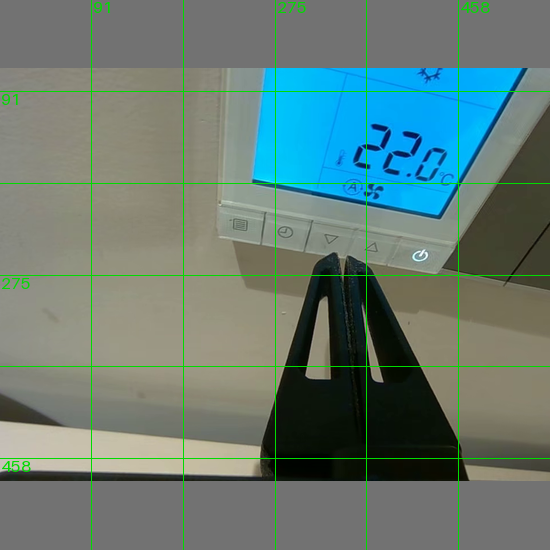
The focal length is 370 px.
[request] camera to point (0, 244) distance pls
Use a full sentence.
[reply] The range from the camera to point (0, 244) is 17.7 centimeters.
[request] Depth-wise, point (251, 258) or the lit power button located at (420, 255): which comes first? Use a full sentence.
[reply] Point (251, 258) and the lit power button located at (420, 255) differ in depth, and the closer of them is the lit power button located at (420, 255).
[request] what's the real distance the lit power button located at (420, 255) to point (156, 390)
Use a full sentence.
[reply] A straight line from the lit power button located at (420, 255) to point (156, 390) would be 20.9 centimeters long.
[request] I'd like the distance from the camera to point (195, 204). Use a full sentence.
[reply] The camera depth at point (195, 204) is 15.0 centimeters.
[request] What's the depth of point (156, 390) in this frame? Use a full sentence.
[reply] In camera coordinates, point (156, 390) has a depth of 26.7 centimeters.
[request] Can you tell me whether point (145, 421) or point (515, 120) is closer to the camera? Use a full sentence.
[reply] Of point (145, 421) and point (515, 120), the lower depth value goes to point (515, 120).
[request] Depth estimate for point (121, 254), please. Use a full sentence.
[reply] Looking through the camera, point (121, 254) is about 17.4 centimeters away.
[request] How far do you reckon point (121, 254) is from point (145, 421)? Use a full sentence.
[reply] In the real scene, point (121, 254) and point (145, 421) are separated by 18.8 centimeters, point to point.
